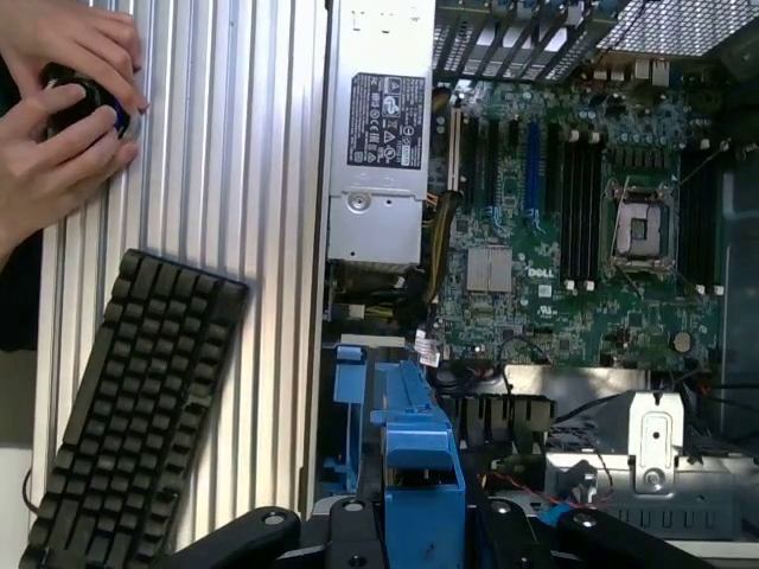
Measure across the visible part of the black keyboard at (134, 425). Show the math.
True span ~ 12.1 cm
Opposite edges: (74, 406), (197, 445)
Apparent span = sqrt((197 - 74)**2 + (445 - 406)**2) = 129 px
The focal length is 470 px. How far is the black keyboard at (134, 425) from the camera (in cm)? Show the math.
Distance = focal length * true span / apparent span = 470 * 12.1 / 129 = 44.1 cm
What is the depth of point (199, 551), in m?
0.083
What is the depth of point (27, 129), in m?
0.394
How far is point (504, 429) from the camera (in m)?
0.415
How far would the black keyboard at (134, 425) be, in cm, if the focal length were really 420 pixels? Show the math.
Distance = focal length * true span / apparent span = 420 * 12.1 / 129 = 39.4 cm
